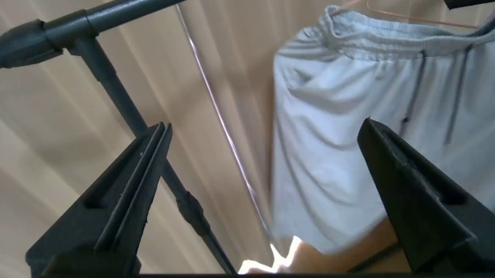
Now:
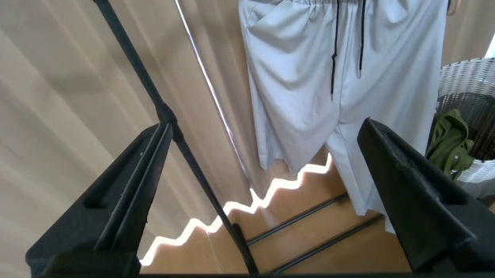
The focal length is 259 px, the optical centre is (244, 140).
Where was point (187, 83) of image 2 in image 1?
[203, 141]
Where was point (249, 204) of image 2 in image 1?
[270, 264]
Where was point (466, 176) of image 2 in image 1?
out of view
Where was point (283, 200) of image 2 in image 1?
[309, 259]
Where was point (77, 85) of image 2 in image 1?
[75, 155]
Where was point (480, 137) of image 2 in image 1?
out of view
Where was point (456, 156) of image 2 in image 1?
out of view
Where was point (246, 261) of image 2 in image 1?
out of view
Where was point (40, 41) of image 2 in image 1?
[31, 109]
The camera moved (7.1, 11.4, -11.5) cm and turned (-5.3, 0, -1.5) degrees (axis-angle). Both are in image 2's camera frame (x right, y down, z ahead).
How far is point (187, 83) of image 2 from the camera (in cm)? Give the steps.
Match in image 1: (203, 141)
Lens distortion: small
Corrected for the turn = (203, 141) rotated by (5.3, 0, 1.5) degrees = (203, 116)
Shift in y = 116 - 83 = 33 px
Pixels from centre = 116 - 140 = -24 px
Depth = (focal length · move down - pixels from centre · move ahead) / shift = (259 · 11.4 - (-24) · (-11.5)) / 33 = (2952.6 - 276) / 33 = 2676.6 / 33 = 81.1 cm
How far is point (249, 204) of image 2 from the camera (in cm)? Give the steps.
Match in image 1: (270, 264)
Lens distortion: small
Corrected for the turn = (270, 264) rotated by (5.3, 0, 1.5) degrees = (266, 236)
Shift in y = 236 - 204 = 32 px
Pixels from centre = 236 - 140 = 96 px
Depth = (focal length · move down - pixels from centre · move ahead) / shift = (259 · 11.4 - 96 · (-11.5)) / 32 = (2952.6 - (-1104)) / 32 = 4056.6 / 32 = 126.8 cm
